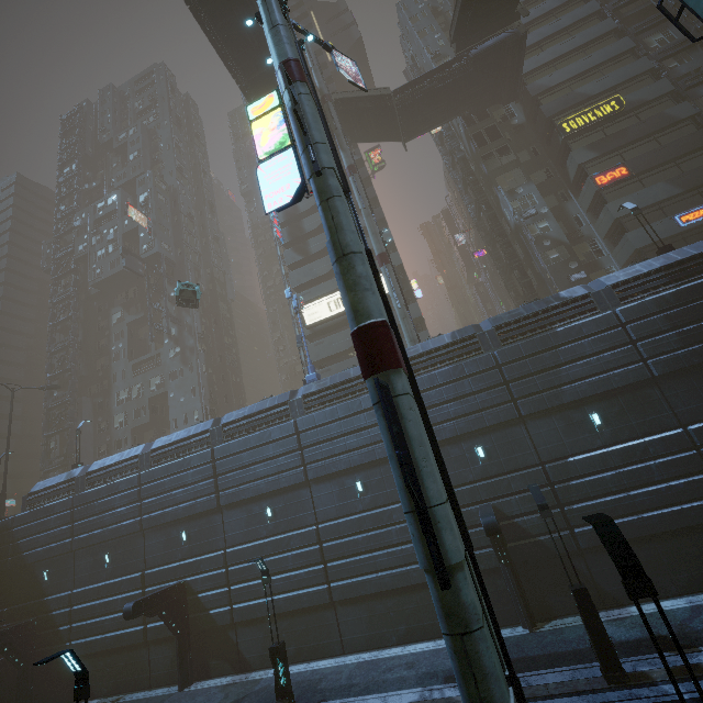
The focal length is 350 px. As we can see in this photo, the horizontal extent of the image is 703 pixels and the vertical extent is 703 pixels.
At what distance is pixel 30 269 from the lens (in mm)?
66438

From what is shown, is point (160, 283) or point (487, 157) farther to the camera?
point (160, 283)

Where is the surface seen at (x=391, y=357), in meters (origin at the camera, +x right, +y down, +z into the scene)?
(0.80, 0.12, 6.99)

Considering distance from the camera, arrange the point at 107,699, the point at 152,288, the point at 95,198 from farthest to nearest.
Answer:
the point at 95,198
the point at 152,288
the point at 107,699

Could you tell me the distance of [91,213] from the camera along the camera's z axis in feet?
175

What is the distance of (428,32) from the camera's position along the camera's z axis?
41.4m

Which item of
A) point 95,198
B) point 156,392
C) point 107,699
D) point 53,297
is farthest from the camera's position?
point 95,198

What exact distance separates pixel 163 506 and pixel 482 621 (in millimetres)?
22764

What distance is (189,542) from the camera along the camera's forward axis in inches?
846

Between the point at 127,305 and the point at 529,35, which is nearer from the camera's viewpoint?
the point at 529,35

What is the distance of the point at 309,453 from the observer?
66.9 ft

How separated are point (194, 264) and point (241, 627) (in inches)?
1775

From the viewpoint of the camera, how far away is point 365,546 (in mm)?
18078

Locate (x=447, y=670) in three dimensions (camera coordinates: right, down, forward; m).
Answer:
(3.71, 12.31, 13.55)

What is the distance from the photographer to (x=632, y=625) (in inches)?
516

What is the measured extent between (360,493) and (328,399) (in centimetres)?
566

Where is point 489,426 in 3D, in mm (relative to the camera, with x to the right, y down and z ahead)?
(6980, 3810, 17797)

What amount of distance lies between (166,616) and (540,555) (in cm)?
1949

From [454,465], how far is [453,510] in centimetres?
1204

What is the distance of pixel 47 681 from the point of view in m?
22.0

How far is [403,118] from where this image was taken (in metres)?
33.9

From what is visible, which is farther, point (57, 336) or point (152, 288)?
point (57, 336)

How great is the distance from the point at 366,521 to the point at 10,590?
26965mm
